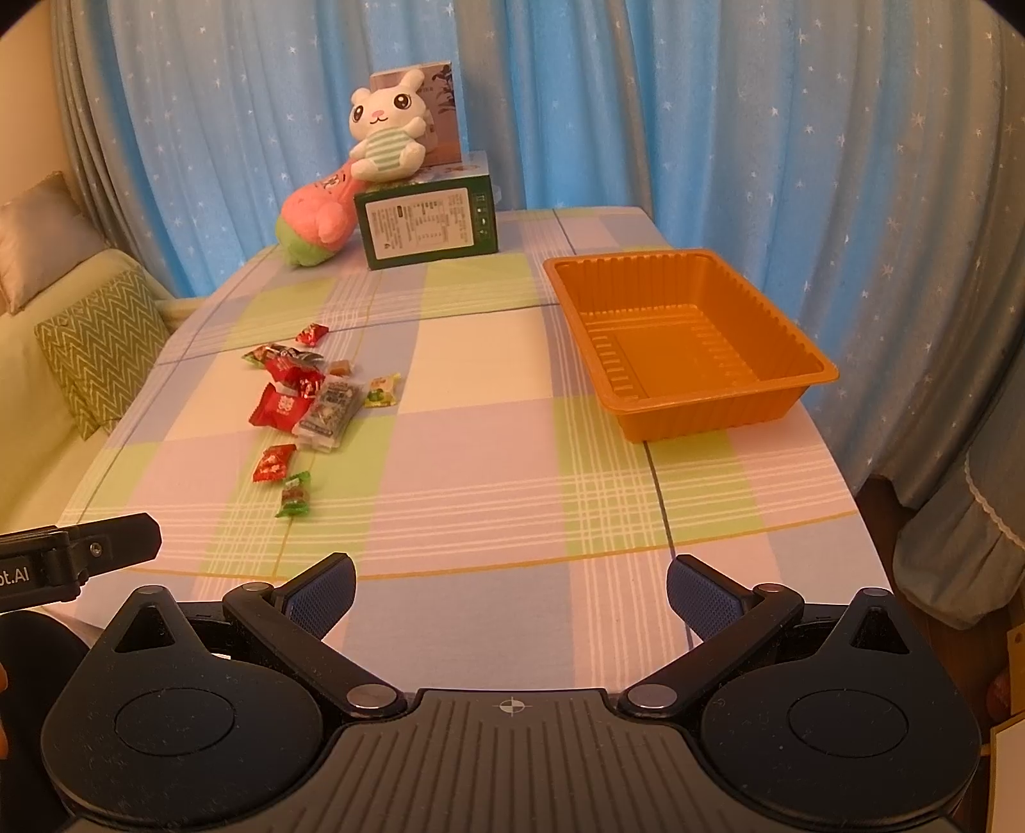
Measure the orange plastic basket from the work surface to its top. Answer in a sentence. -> The orange plastic basket rises 65 millimeters from the work surface.
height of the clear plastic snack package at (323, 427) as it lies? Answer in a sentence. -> As it sits, the clear plastic snack package at (323, 427) is 25 millimeters tall.
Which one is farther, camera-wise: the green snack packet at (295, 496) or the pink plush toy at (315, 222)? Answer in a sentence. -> Between the green snack packet at (295, 496) and the pink plush toy at (315, 222), the greater distance from the camera belongs to the pink plush toy.
